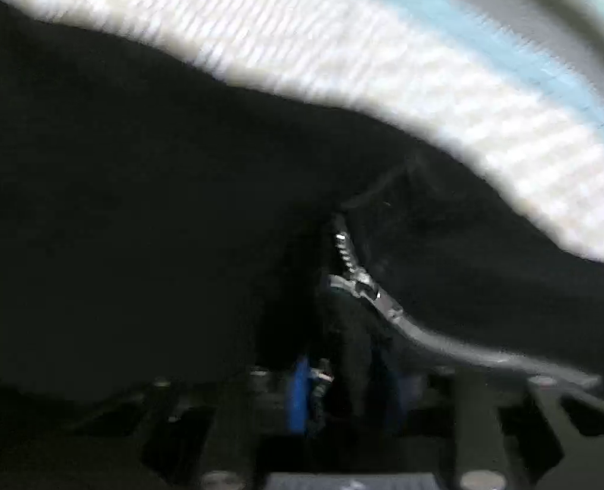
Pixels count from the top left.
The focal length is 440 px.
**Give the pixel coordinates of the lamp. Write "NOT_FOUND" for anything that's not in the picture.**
NOT_FOUND

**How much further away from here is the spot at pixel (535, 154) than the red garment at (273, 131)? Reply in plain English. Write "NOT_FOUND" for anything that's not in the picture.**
NOT_FOUND

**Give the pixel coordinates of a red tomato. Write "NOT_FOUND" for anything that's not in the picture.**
NOT_FOUND

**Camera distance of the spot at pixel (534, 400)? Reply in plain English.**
Close to 7.9 cm.

